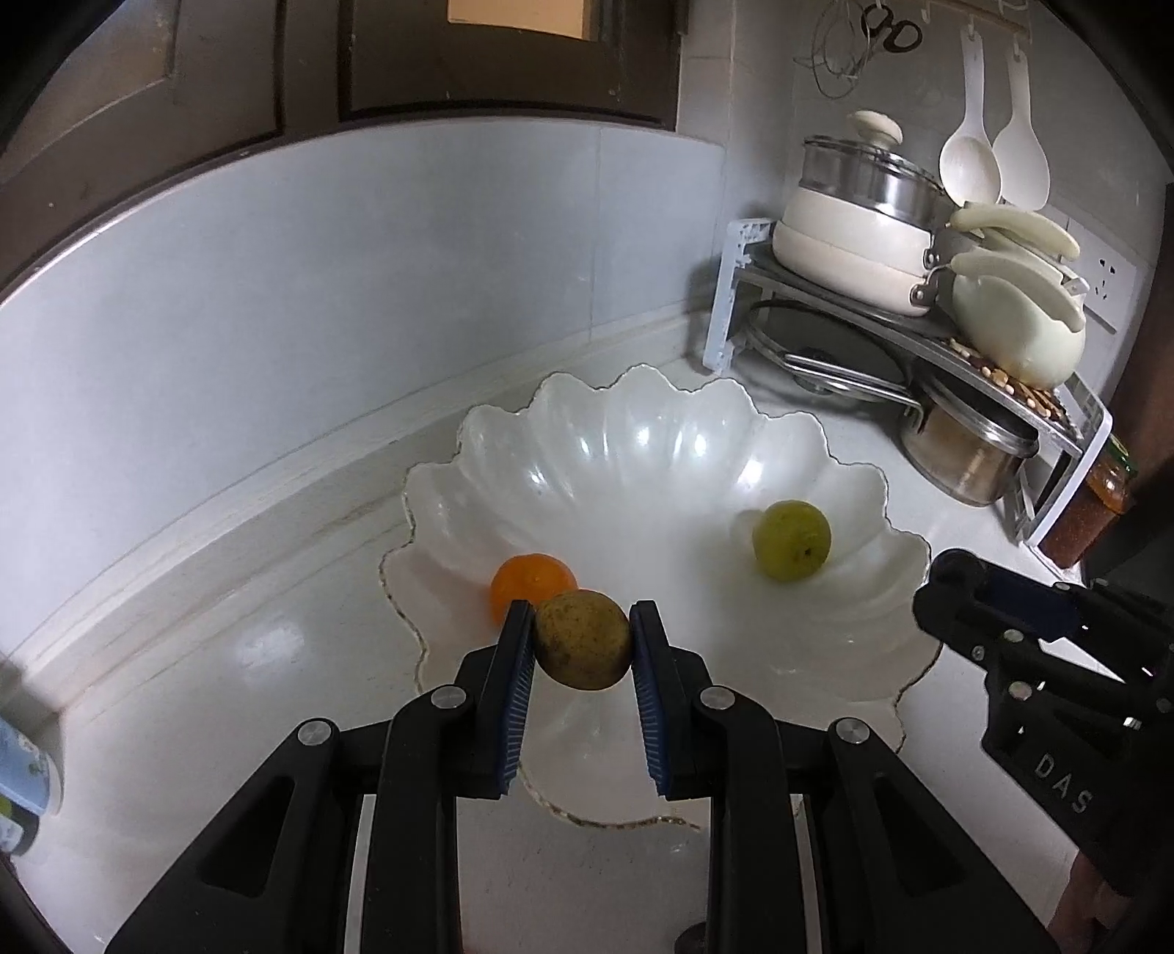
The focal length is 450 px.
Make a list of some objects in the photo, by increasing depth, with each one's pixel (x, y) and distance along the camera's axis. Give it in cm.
orange fruit: [535, 578], 21.2 cm
green fruit: [792, 540], 23.2 cm
white pot: [867, 280], 28.9 cm
white scalloped bowl: [646, 487], 30.2 cm

